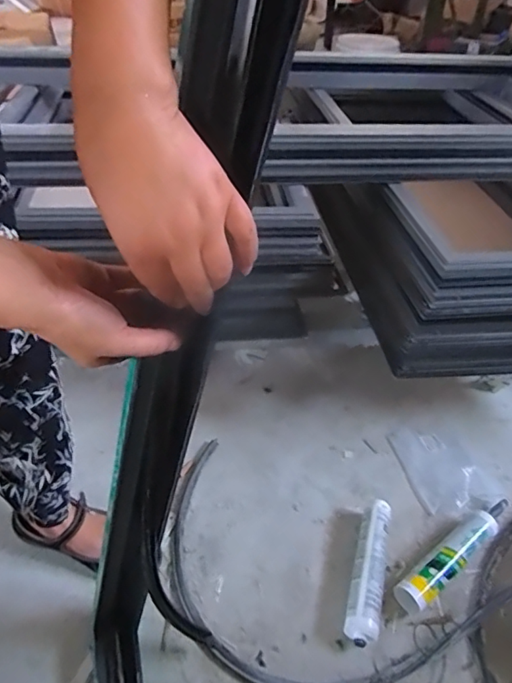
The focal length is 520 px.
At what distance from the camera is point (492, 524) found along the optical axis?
873 mm

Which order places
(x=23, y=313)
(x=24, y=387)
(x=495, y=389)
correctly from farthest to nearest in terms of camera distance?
(x=495, y=389) > (x=24, y=387) > (x=23, y=313)

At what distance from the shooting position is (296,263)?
863mm

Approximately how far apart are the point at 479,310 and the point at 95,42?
66.7 centimetres

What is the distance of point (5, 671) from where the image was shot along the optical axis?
72.1 centimetres

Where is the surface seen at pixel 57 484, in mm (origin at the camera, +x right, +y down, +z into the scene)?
(-295, 213, 770)

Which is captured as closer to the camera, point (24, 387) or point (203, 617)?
point (24, 387)

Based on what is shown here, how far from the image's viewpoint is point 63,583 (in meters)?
0.82

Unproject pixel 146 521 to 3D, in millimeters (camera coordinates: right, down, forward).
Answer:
(-116, 190, 546)

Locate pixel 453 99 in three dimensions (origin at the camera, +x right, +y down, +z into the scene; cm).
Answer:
(59.9, -73.5, 156.9)

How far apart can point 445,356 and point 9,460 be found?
680 millimetres

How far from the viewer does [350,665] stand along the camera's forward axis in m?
0.74

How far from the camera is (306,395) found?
113.5 centimetres

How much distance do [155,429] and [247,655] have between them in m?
0.46

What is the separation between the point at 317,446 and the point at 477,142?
0.65 metres

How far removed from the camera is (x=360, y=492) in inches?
37.89

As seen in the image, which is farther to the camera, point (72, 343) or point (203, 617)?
point (203, 617)

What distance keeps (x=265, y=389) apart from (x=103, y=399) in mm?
362

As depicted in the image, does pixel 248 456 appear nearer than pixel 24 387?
No

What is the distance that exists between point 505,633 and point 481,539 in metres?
0.14

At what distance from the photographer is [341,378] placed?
1.18 m

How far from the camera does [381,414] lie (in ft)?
3.65

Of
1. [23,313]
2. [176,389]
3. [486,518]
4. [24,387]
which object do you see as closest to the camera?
[23,313]
